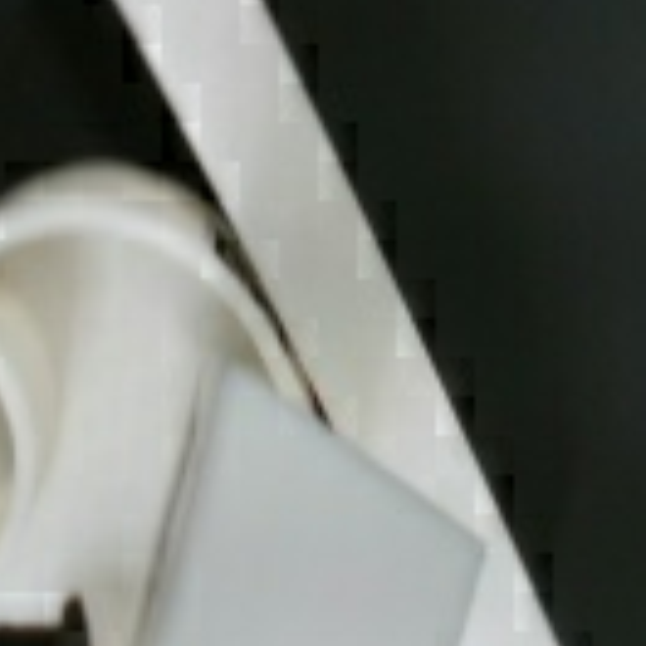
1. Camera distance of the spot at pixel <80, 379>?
About 169 millimetres from the camera.
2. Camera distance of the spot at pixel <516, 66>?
About 182 millimetres from the camera.
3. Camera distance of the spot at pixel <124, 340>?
About 169 millimetres from the camera.
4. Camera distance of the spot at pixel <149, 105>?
About 174 millimetres from the camera.
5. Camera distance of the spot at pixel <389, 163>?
About 182 millimetres from the camera.
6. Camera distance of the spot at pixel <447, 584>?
About 96 millimetres from the camera.
